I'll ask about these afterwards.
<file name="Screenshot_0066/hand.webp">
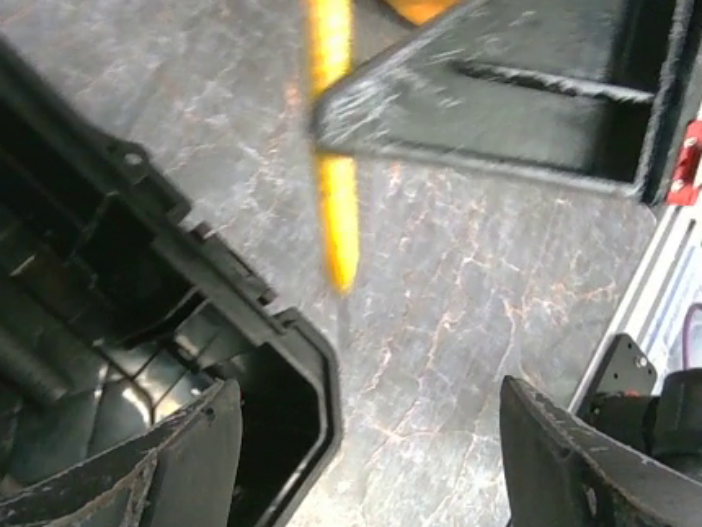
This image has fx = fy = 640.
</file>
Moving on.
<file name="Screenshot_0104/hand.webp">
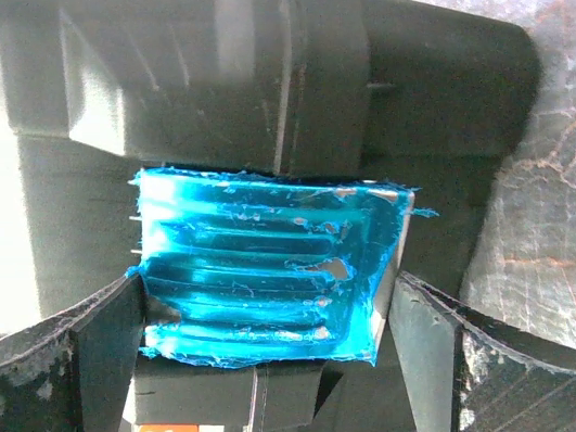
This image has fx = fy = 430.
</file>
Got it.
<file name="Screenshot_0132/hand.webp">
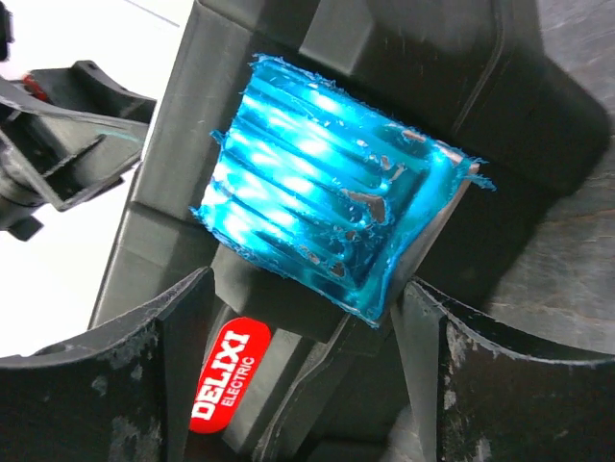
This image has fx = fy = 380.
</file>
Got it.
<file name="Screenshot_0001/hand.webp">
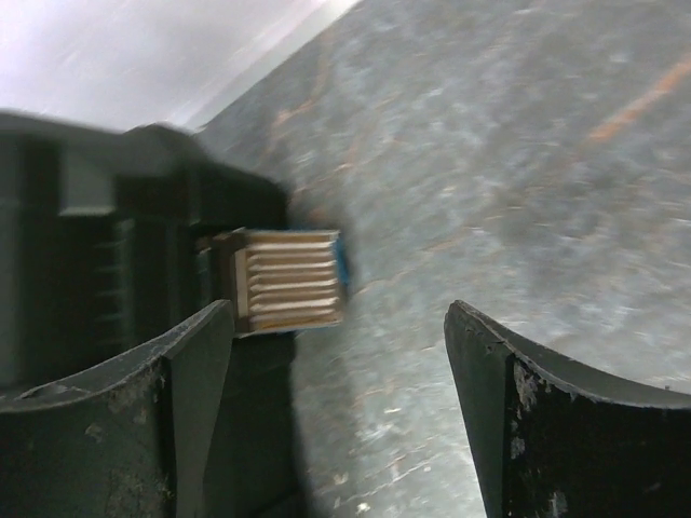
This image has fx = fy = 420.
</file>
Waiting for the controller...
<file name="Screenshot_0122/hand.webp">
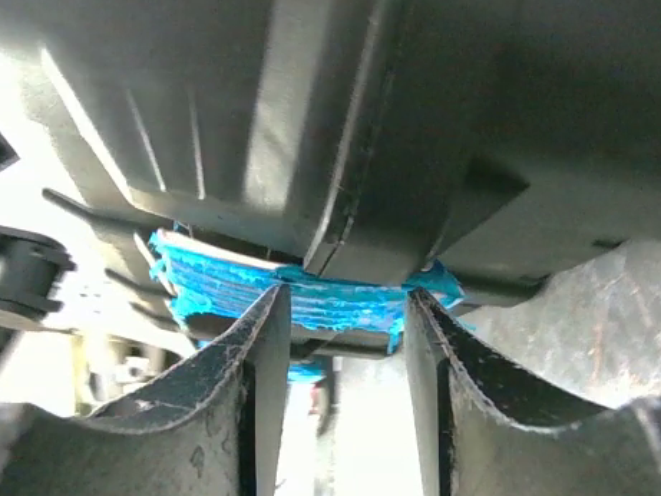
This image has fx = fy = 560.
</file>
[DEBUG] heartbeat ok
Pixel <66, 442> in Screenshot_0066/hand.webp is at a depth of 36.0 centimetres.
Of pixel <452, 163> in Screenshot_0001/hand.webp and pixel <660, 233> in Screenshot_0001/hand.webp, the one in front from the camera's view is pixel <660, 233> in Screenshot_0001/hand.webp.
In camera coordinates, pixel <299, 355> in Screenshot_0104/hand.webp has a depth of 14.0 centimetres.
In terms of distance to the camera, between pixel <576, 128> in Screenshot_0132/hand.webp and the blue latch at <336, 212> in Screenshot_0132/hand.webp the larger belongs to pixel <576, 128> in Screenshot_0132/hand.webp.
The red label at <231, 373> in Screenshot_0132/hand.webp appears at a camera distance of 19.0 centimetres.
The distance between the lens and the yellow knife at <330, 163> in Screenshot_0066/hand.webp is 16.4 centimetres.
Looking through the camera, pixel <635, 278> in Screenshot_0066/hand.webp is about 67.3 centimetres away.
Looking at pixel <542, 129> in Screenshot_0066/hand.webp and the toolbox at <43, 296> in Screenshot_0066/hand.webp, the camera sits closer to pixel <542, 129> in Screenshot_0066/hand.webp.
